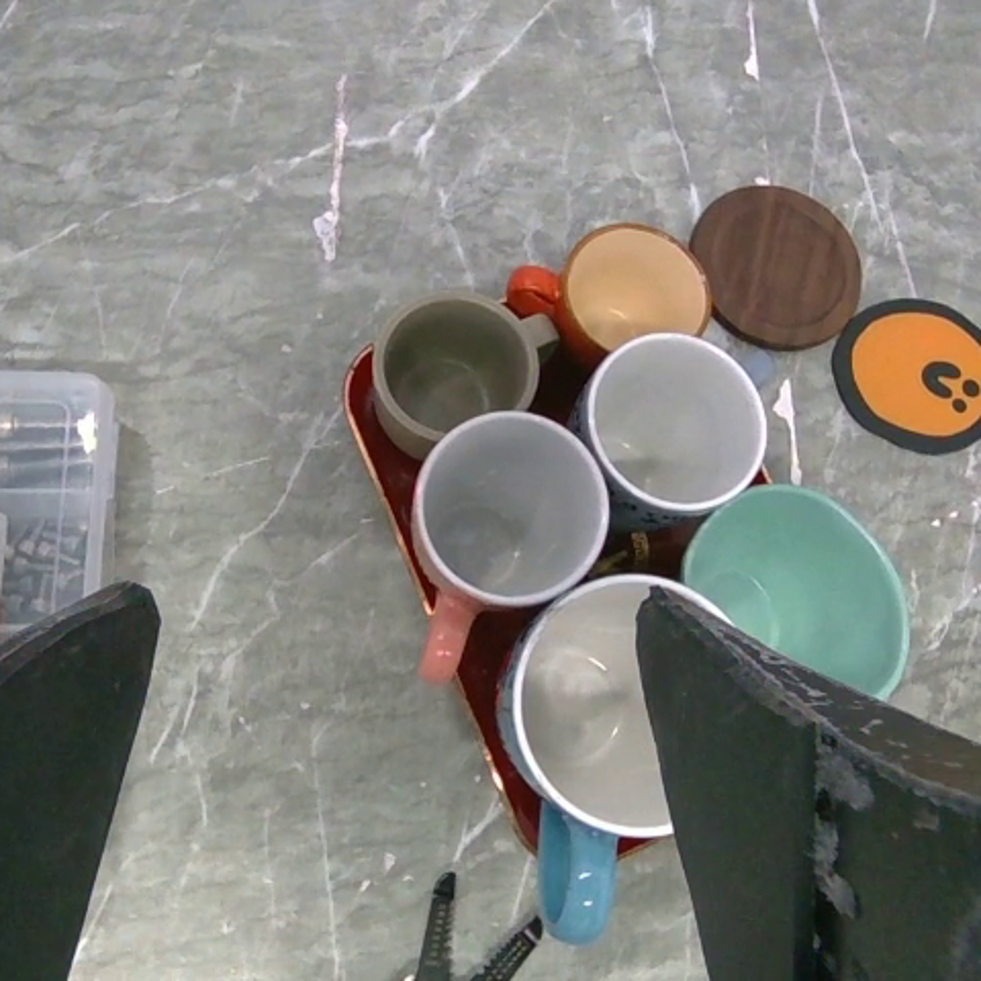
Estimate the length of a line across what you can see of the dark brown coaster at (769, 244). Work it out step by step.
Actual size ≈ 9.0 cm
Edge pixels: (749, 186), (811, 346)
Size in pixels = √((811 - 749)² + (346 - 186)²) = 172 px
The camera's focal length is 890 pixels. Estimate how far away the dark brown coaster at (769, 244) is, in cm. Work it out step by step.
Depth = focal length × actual size / size in pixels = 890 × 9.0 / 172 = 46.6 cm
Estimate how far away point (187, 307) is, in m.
0.410
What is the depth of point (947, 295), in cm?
45.5
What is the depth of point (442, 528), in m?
0.349
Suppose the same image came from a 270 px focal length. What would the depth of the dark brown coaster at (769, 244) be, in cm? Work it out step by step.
Depth = focal length × actual size / size in pixels = 270 × 9.0 / 172 = 14.1 cm
